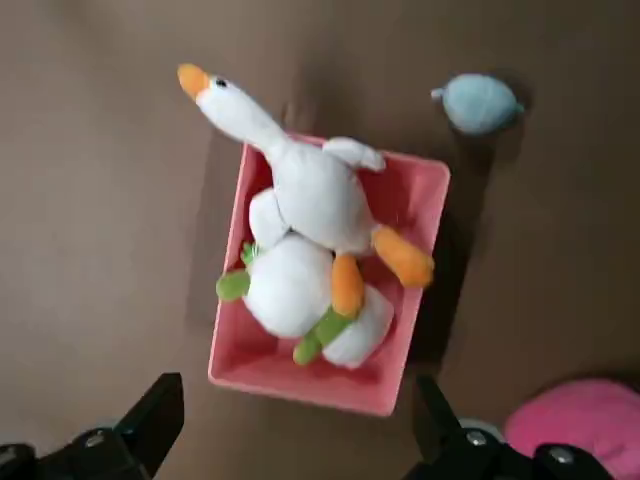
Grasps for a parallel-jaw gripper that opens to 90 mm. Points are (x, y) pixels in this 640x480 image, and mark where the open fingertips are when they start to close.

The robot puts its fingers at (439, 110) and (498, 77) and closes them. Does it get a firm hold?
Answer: Yes

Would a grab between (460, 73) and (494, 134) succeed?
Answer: Yes

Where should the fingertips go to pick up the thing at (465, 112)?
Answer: [[461, 73], [494, 134]]

